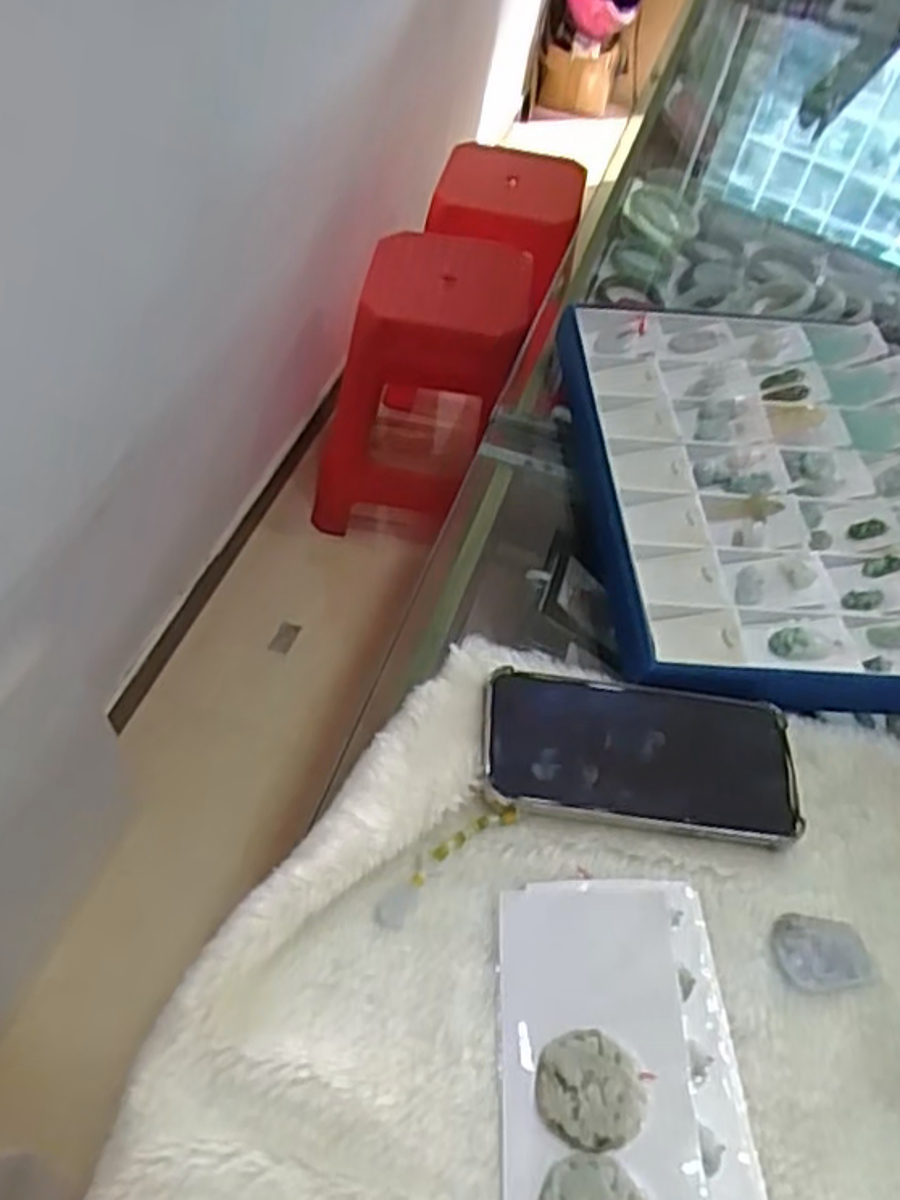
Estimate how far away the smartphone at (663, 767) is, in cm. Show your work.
Opposite edges: (481, 733), (796, 780)
True size across the line of sight: about 16.8 cm
Apparent size = sqrt((796 - 481)^2 + (780 - 733)^2) = 318 px
Focal length: about 920 px
Distance = focal length * true size / apparent size = 920 * 16.8 / 318 = 48.6 cm
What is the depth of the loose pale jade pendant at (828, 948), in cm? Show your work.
Opposite edges: (770, 953), (869, 953)
True size across the line of sight: about 4.6 cm
Apparent size = 869 - 770 = 99 px
Distance = focal length * true size / apparent size = 920 * 4.6 / 99 = 42.7 cm
